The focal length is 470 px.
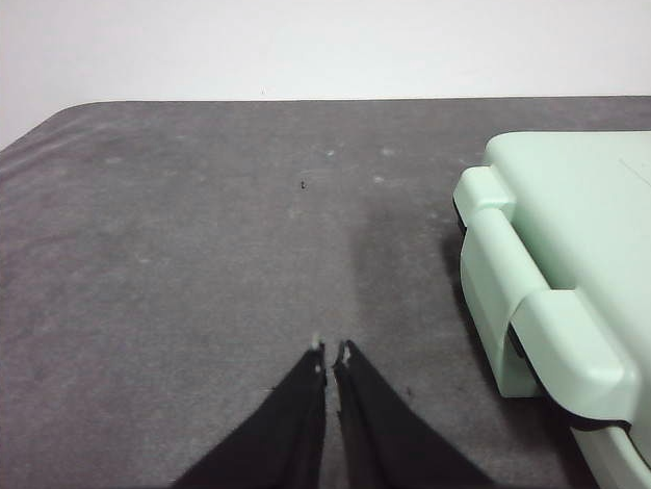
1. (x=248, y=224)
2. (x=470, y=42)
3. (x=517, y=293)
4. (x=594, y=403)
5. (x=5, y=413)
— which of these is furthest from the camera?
(x=470, y=42)

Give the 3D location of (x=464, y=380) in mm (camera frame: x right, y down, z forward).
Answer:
(76, 74, 257)

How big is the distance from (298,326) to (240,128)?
14.48 inches

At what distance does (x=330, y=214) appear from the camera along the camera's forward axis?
41.0 centimetres

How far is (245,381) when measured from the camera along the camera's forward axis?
26.0cm

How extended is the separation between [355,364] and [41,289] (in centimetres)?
30.3

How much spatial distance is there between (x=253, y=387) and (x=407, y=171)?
0.979 feet

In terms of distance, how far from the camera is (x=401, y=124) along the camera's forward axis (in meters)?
0.595

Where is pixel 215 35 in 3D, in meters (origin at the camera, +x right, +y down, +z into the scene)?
(-0.146, -0.279, 0.637)

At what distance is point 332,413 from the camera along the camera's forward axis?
9.62 inches

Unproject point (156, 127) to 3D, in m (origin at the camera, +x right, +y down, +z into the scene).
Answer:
(-0.212, -0.147, 0.598)

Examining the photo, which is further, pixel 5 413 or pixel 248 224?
pixel 248 224

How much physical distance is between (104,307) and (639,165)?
34.3cm

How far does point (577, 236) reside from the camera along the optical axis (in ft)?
0.714

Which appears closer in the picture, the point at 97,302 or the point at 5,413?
the point at 5,413

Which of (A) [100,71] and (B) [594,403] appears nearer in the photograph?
(B) [594,403]

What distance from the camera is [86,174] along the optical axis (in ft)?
1.592

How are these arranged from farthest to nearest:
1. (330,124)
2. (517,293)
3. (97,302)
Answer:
(330,124)
(97,302)
(517,293)

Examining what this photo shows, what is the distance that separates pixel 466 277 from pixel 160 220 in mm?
259

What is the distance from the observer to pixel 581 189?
0.834 ft

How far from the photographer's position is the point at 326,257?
356mm

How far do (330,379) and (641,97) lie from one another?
2.211ft

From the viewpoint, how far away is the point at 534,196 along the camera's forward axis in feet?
0.837
